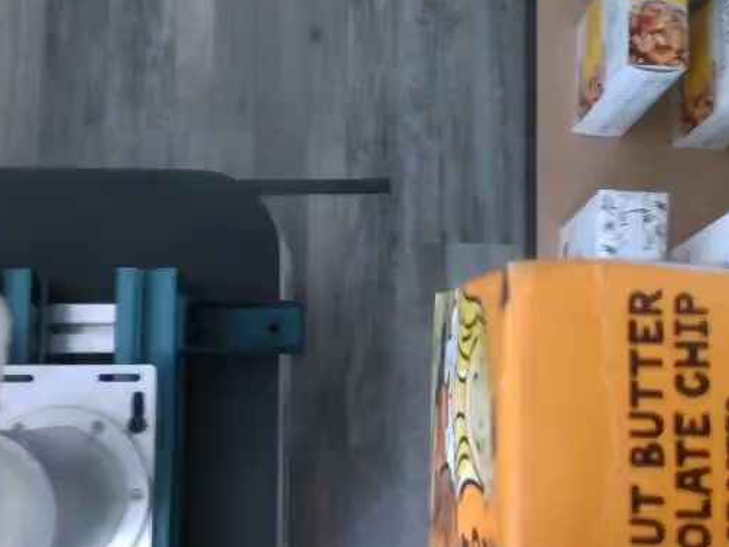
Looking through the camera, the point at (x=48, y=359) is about seventy-one centimetres away.
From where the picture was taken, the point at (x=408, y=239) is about one hundred nine centimetres away.
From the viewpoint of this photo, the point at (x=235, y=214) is seventy-six centimetres away.
